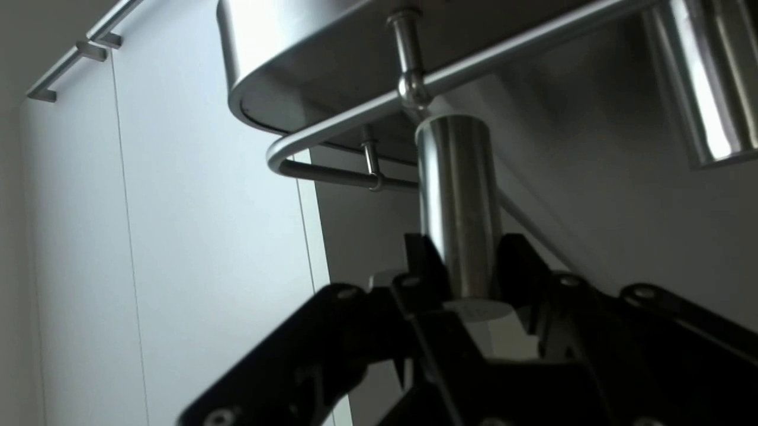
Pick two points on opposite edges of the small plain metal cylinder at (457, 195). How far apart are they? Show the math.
True size ≈ 7.7 cm
Opposite edges: (448, 115), (471, 320)
Size in the image = √((471 - 448)² + (320 - 115)²) = 206 px
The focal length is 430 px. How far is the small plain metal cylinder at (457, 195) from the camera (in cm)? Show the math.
Distance from the camera = focal length × true size / size in the image = 430 × 7.7 / 206 = 16.1 cm
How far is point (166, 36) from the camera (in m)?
0.50
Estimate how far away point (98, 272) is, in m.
0.57
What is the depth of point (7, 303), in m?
0.66
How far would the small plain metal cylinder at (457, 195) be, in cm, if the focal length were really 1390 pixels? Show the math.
Distance from the camera = focal length × true size / size in the image = 1390 × 7.7 / 206 = 52.0 cm
